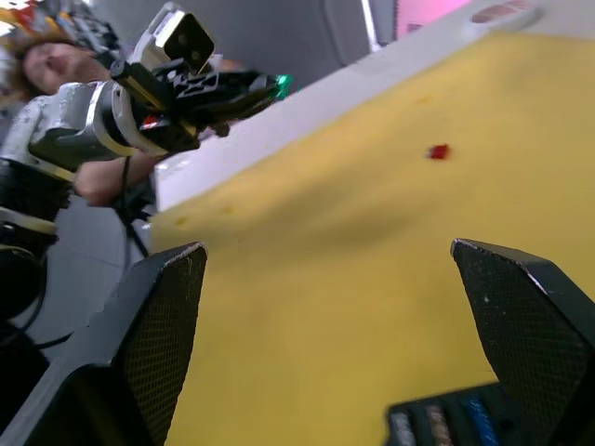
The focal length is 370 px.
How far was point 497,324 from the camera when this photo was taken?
0.082 m

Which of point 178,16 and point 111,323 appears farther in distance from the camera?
point 178,16

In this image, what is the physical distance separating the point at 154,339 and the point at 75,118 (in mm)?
311

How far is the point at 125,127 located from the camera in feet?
0.934

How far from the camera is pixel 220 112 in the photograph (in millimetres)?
270

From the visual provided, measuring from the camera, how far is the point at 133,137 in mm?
289

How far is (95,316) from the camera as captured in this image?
0.063m

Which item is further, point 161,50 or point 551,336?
point 161,50

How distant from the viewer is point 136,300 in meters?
0.065

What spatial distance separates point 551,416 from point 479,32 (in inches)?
25.65

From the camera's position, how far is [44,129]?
0.317 m

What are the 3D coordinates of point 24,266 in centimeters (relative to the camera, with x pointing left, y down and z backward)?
(23.7, 4.0, -31.8)

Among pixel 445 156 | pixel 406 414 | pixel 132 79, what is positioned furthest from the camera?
pixel 445 156

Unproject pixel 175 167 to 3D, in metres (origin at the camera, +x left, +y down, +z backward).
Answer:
(0.201, -0.090, -0.613)

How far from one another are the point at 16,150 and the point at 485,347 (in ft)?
1.281

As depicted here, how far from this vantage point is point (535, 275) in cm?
7.0

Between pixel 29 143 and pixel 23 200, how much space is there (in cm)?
5.1

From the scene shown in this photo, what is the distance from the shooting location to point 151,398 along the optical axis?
0.212 feet

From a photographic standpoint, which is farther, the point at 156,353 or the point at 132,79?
the point at 132,79

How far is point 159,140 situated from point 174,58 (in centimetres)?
7.2

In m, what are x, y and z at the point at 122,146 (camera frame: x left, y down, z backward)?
(0.148, -0.065, -0.312)

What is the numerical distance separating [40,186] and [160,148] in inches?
5.26

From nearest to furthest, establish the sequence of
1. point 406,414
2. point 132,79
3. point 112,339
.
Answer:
point 112,339 < point 406,414 < point 132,79
